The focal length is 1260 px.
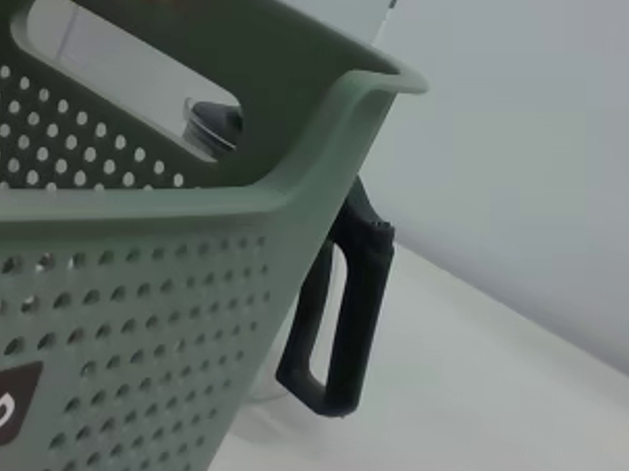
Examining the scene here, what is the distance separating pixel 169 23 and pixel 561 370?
505 millimetres

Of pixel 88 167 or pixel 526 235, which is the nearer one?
pixel 88 167

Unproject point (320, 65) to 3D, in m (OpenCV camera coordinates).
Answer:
(0.002, -0.057, 0.418)

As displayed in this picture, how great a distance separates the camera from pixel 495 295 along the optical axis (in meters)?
0.977

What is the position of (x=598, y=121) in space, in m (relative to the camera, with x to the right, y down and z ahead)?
(0.209, -0.084, 0.929)

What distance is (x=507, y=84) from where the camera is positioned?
0.953m

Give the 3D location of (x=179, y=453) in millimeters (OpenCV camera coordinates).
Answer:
(-40, 65, 381)

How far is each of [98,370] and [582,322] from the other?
2.264ft

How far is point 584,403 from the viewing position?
82.5cm

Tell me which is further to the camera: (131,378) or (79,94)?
(79,94)

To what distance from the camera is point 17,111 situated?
483 mm

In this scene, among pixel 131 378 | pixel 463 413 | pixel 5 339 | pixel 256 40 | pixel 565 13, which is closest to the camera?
pixel 5 339

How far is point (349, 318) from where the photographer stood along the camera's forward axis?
1.853 ft

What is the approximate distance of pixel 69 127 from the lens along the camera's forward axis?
474mm

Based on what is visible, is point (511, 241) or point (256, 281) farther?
point (511, 241)

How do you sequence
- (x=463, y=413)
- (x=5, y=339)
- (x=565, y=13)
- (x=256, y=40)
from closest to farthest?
1. (x=5, y=339)
2. (x=256, y=40)
3. (x=463, y=413)
4. (x=565, y=13)

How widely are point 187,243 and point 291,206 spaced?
0.047 metres

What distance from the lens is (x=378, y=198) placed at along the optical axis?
100.6 cm

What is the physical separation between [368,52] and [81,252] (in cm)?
16.1

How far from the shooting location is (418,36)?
0.978 m

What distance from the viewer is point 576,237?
945mm

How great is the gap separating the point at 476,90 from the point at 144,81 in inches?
12.45

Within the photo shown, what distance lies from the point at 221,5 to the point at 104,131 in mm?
69
